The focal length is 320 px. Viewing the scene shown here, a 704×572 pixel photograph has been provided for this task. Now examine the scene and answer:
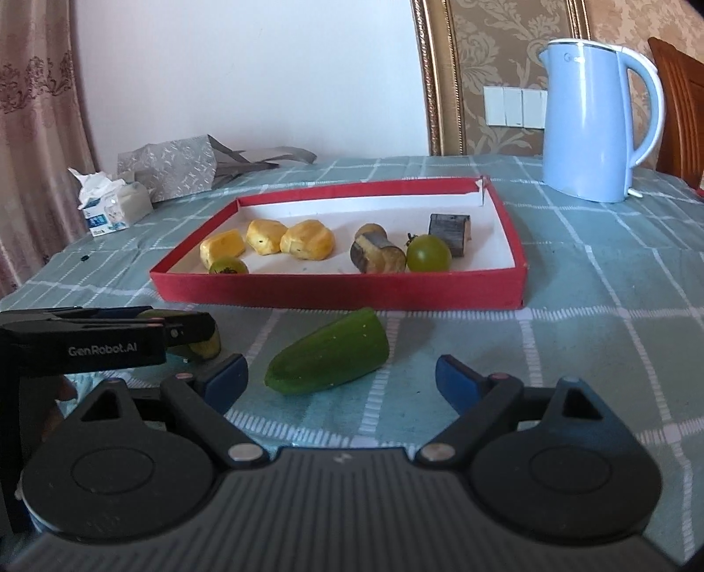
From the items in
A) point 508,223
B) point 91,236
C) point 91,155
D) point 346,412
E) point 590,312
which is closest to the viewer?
point 346,412

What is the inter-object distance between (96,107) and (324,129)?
98.3 centimetres

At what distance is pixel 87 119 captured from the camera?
3.063 ft

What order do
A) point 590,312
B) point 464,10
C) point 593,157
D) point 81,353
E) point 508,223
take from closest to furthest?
point 81,353, point 590,312, point 508,223, point 593,157, point 464,10

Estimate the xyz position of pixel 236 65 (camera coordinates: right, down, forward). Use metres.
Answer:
(-0.293, -0.599, 0.749)

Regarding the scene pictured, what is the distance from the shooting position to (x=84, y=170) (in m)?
0.98

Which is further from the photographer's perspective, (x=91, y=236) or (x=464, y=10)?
(x=91, y=236)

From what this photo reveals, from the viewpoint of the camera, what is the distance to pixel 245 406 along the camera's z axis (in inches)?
6.91

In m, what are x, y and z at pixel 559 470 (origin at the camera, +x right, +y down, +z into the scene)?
(0.041, 0.036, 0.043)

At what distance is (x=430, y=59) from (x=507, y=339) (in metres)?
0.63

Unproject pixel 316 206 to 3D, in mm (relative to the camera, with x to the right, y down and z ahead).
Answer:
(-31, -89, 400)

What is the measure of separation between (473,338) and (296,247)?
17.3 centimetres

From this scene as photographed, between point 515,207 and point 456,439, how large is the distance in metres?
0.38

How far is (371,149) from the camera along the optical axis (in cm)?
80.4

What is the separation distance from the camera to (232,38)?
0.70 meters

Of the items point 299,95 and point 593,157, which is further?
point 299,95

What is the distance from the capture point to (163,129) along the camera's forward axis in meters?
0.90

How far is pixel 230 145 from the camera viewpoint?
88.5 centimetres

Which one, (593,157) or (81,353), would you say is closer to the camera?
(81,353)

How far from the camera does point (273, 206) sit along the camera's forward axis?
0.41 m

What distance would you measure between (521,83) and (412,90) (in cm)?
27.1

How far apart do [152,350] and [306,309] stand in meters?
0.12

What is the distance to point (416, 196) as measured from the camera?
36.5 cm
